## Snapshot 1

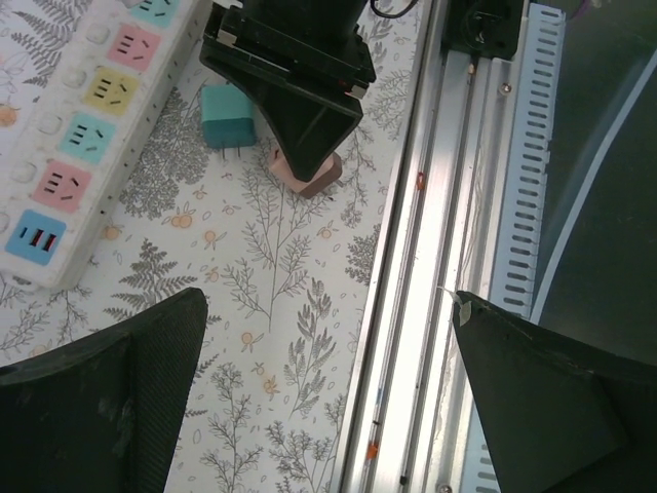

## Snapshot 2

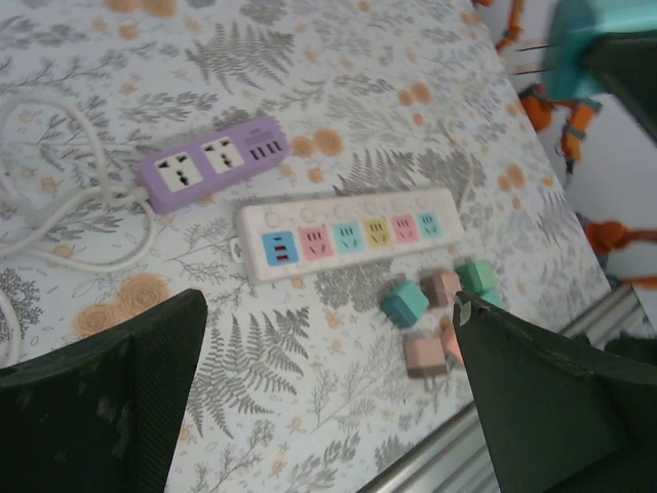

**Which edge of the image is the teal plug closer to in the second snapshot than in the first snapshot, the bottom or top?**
bottom

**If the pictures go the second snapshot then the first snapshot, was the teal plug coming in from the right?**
yes

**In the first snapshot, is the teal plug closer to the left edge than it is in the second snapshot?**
yes

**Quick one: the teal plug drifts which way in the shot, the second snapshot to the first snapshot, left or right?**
left

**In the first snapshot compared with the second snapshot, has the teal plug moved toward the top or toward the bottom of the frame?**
toward the top

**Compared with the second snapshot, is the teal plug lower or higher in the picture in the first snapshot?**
higher

